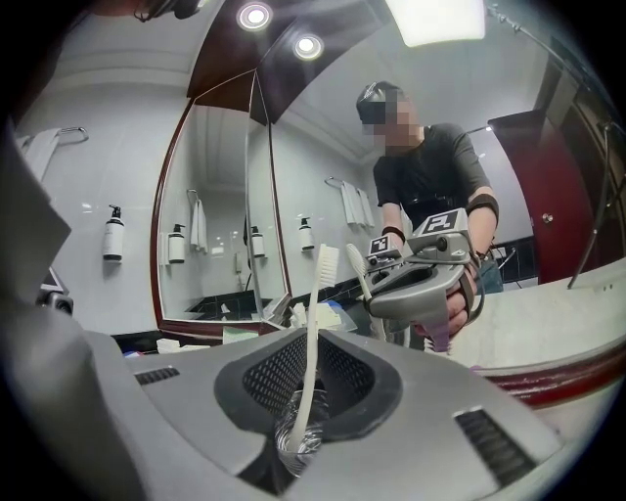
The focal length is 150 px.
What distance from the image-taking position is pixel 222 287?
139.7cm

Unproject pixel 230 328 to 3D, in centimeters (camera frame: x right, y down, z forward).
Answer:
(-15.2, 13.3, 22.9)

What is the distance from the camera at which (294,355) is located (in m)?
0.090

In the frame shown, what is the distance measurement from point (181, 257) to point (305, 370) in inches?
25.41

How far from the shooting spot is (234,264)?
1.517 metres

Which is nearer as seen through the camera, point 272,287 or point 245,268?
point 272,287

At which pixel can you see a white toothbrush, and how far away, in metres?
(312, 342), 0.105 metres

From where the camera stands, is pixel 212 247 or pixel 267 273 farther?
pixel 212 247

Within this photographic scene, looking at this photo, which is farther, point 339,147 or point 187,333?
point 339,147

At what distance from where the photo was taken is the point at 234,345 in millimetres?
71

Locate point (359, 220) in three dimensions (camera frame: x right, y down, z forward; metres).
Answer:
(0.362, -0.276, 1.150)

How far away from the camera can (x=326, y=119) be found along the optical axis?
3.200 ft

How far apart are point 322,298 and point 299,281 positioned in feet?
0.635

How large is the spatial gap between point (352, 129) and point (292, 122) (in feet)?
1.896

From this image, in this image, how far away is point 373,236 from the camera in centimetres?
139.7

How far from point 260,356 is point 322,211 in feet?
3.101

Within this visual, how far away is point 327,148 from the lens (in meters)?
1.167

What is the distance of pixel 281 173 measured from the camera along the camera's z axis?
2.506 ft
